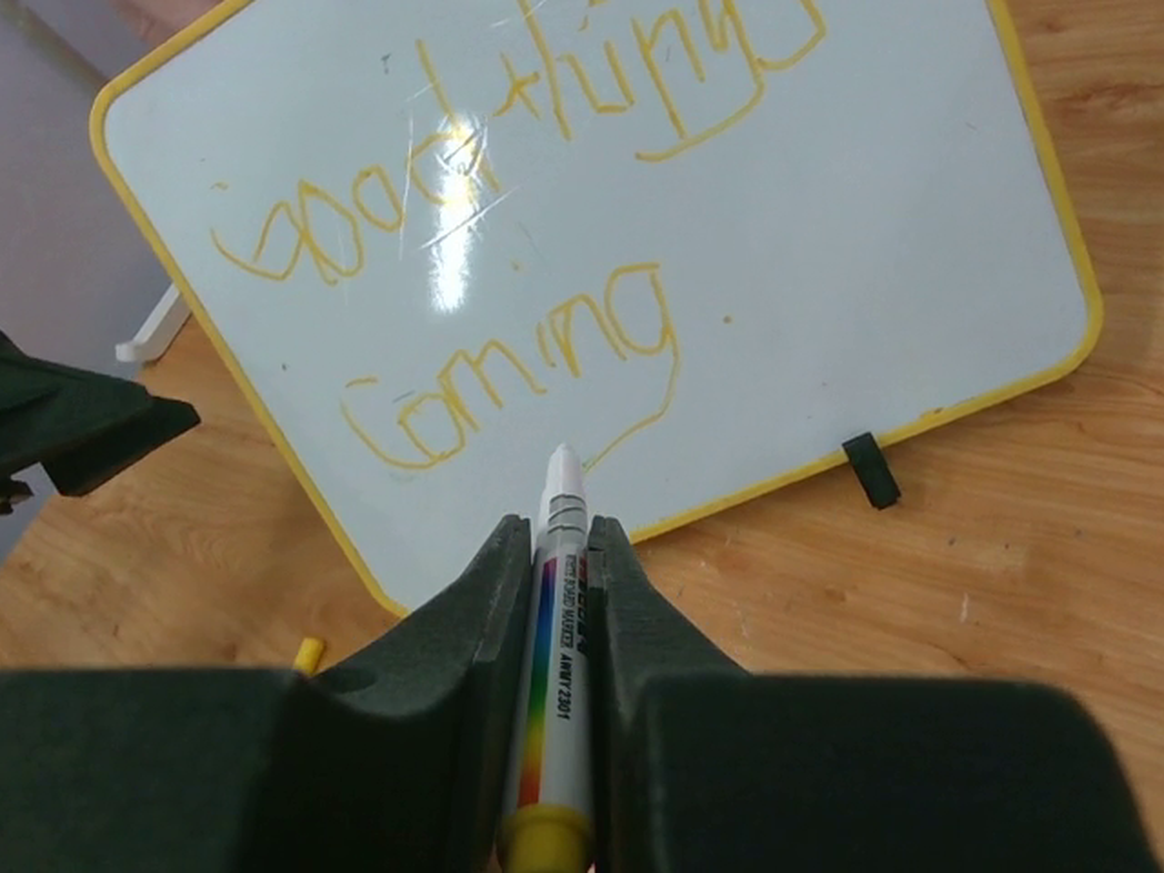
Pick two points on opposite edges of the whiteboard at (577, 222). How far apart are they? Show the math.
Real span ≈ 34.7 cm
Endpoints: (217, 342), (1024, 75)
Apparent span = √((1024 − 217)² + (342 − 75)²) = 850 px
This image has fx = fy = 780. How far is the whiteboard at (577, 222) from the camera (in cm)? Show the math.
Depth = focal length × real span ÷ apparent span = 780 × 34.7 ÷ 850 = 31.8 cm
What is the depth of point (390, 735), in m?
0.046
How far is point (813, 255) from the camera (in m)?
0.306
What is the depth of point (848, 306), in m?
0.311
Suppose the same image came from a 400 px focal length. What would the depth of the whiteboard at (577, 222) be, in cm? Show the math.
Depth = focal length × real span ÷ apparent span = 400 × 34.7 ÷ 850 = 16.3 cm
